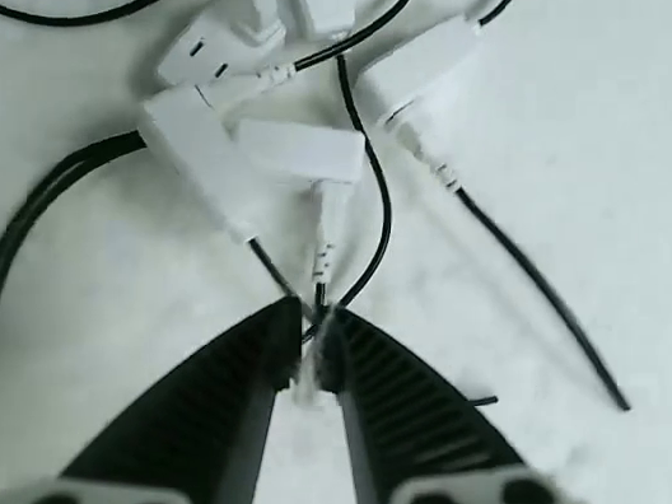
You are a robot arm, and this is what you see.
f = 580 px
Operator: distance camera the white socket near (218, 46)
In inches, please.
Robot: 9 in
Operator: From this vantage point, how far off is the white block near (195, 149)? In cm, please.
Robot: 20 cm
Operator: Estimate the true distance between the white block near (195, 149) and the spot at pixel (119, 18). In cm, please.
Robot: 8 cm
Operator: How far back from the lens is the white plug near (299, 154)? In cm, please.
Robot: 22 cm
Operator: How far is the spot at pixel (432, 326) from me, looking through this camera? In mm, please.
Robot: 244 mm
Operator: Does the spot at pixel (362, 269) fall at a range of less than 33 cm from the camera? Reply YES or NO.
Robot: YES
